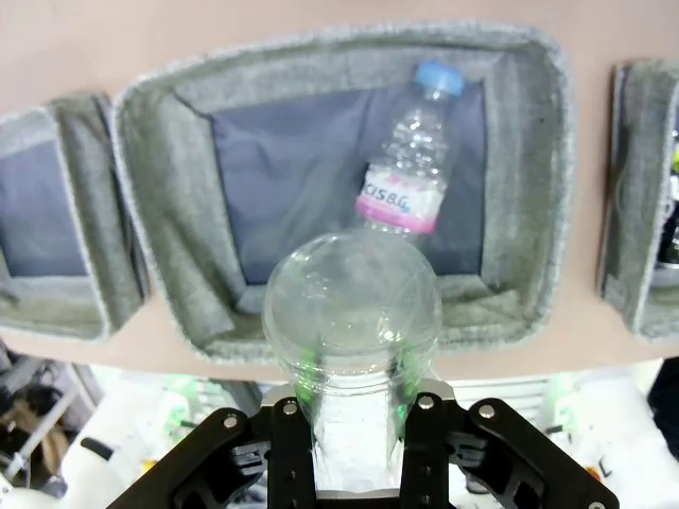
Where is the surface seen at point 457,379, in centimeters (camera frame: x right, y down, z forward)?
(12.5, 11.9, 37.6)

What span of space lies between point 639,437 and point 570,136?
46.5 centimetres

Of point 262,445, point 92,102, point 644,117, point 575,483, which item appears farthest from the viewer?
point 92,102

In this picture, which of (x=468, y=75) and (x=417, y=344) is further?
(x=468, y=75)

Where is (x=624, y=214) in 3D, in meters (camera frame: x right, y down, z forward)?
(0.234, -0.040, 0.252)

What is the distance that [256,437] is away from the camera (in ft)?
0.324

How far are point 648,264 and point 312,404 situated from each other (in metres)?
0.266

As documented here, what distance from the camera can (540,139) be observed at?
0.239m

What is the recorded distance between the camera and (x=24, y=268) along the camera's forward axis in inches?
14.99

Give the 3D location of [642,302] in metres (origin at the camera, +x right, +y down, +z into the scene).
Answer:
(0.236, 0.030, 0.232)

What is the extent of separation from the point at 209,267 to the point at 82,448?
407mm

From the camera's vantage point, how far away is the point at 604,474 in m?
0.409

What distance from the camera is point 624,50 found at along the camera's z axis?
0.728ft

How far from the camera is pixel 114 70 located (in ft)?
0.907

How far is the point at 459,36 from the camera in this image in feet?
0.609

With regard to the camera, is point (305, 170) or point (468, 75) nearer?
point (468, 75)

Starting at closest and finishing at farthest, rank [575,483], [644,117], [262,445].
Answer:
[575,483]
[262,445]
[644,117]

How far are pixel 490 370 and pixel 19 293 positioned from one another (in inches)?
23.05

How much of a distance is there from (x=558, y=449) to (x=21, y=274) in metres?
0.557

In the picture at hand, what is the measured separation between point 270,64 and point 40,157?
27.2 centimetres

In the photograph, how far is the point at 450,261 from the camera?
1.036 ft

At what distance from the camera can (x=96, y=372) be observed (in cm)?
64.6
